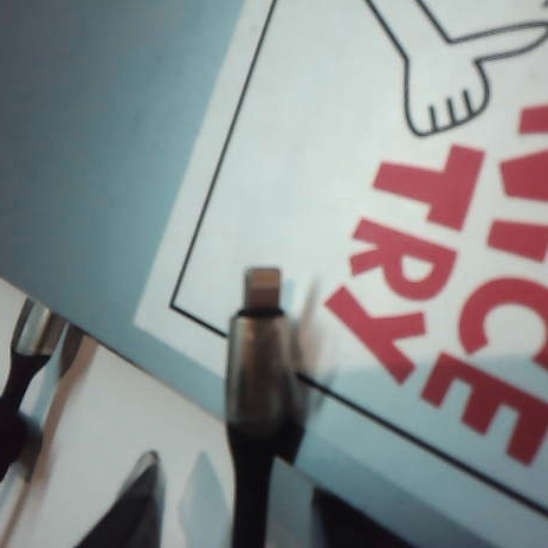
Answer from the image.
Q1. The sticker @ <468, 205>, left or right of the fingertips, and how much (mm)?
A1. 36 mm right

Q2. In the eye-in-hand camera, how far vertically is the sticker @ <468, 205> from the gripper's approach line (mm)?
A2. 49 mm up

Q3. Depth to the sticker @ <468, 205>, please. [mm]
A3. around 79 mm

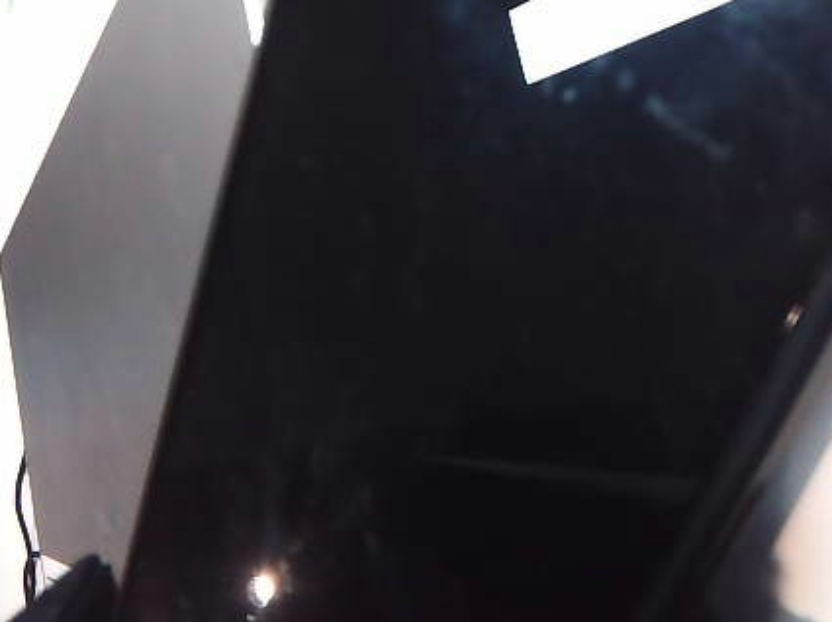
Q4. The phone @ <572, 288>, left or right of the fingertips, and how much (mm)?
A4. 19 mm right

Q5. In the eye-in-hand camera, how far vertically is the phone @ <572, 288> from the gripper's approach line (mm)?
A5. 33 mm up

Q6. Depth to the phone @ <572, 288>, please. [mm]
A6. around 87 mm

